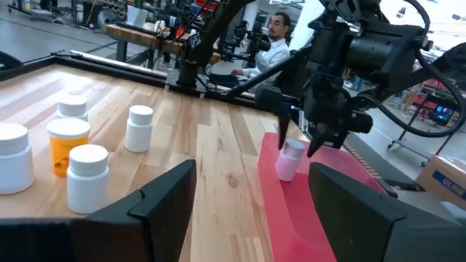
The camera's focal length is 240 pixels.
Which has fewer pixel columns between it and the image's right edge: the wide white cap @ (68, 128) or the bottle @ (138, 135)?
The bottle
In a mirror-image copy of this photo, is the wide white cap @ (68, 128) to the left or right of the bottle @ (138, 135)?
Right
